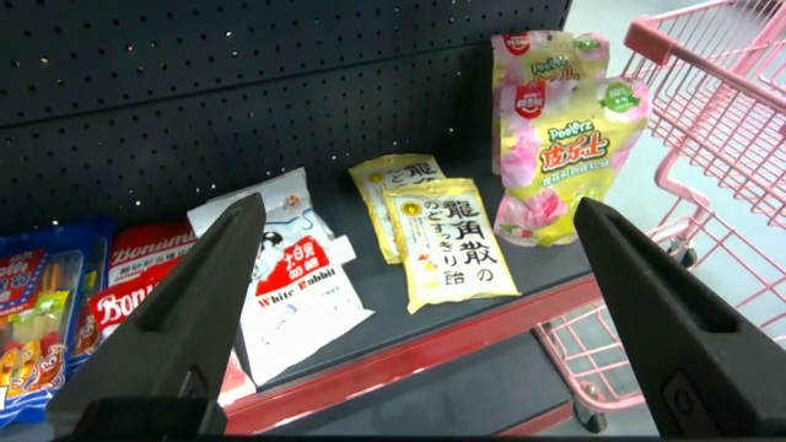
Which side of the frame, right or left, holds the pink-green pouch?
right
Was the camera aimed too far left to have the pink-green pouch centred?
yes
